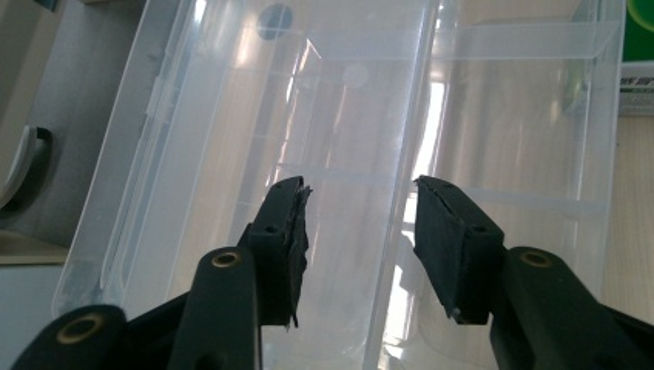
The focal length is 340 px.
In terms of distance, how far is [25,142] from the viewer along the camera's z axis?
56.71 inches

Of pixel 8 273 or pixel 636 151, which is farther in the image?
pixel 8 273

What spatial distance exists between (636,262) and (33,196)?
1.967 meters

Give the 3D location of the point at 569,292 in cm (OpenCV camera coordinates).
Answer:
(4.4, 2.0, 6.0)

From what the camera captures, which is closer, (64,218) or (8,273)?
(8,273)

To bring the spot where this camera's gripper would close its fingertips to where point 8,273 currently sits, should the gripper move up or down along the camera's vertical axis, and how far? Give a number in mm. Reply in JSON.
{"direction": "down", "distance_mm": 270}

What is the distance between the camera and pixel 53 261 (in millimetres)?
1147

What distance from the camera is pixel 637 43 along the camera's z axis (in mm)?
200

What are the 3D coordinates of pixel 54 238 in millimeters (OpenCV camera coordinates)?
(-1128, 223, 1371)

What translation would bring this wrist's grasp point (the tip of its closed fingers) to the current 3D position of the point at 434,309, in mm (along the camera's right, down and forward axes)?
(80, 98, 167)

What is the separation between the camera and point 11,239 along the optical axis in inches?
51.65

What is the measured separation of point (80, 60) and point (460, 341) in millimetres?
1941

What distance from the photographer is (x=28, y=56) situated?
1034mm

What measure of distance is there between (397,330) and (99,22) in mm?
1936

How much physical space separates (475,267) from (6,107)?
1381 millimetres

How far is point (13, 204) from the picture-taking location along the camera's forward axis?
1512 millimetres

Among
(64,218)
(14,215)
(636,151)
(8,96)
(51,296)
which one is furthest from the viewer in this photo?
(14,215)

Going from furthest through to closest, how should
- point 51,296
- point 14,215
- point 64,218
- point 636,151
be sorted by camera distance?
point 14,215, point 64,218, point 51,296, point 636,151

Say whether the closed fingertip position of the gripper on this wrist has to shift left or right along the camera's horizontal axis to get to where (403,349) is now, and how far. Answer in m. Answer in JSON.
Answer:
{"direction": "right", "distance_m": 0.054}

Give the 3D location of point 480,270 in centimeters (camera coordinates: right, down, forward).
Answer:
(3.5, 2.0, 7.7)

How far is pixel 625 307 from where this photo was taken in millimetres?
238

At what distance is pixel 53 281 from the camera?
45.30 inches

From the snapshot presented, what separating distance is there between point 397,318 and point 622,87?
0.236 metres

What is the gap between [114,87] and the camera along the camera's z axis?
1434mm

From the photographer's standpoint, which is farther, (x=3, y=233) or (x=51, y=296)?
(x=3, y=233)

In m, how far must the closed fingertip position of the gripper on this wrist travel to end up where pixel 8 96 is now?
1.342

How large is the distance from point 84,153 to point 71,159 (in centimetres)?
7.6
